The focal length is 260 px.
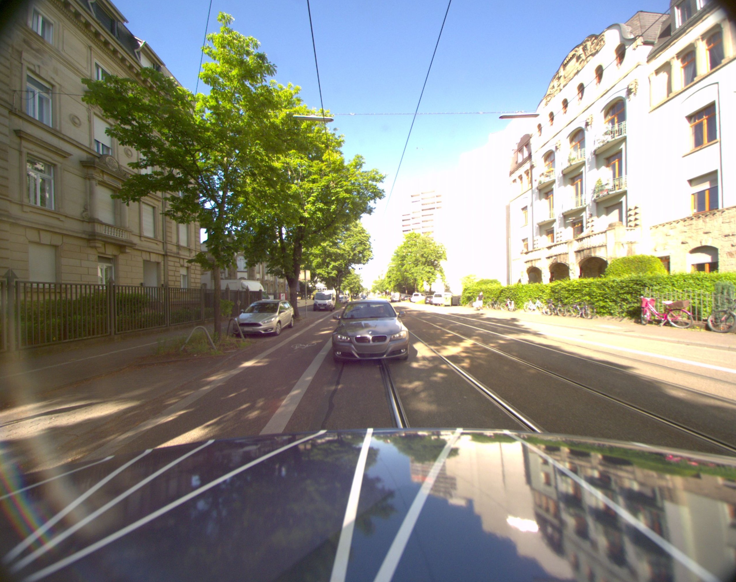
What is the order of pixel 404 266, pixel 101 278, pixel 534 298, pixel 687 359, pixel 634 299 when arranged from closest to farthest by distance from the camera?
pixel 687 359, pixel 634 299, pixel 101 278, pixel 534 298, pixel 404 266

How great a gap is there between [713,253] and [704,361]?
1241 cm

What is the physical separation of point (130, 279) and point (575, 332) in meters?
24.2

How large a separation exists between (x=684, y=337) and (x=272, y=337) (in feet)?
47.3

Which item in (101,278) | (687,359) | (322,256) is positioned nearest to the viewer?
(687,359)

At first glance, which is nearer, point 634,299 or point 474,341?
point 474,341

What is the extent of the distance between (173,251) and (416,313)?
19402 mm

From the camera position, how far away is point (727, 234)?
493 inches

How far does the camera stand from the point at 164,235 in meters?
19.5

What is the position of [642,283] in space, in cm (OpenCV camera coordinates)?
(1130, -31, 1079)

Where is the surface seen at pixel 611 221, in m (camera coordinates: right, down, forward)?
(16.94, -4.80, 18.30)

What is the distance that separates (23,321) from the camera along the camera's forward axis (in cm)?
679

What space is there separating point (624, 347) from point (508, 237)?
32.2 meters

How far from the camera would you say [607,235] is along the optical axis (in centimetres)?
1670

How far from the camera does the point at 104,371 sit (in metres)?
6.12

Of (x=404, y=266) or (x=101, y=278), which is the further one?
(x=404, y=266)

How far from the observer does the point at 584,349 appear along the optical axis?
7.49 m

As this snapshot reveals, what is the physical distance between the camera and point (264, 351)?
8751 mm

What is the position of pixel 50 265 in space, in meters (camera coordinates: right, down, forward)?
(-14.92, -1.18, 12.62)

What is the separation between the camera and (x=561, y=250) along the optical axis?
67.1 ft

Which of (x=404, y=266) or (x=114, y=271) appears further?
(x=404, y=266)

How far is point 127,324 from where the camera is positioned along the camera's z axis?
983cm

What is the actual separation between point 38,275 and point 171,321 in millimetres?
6410
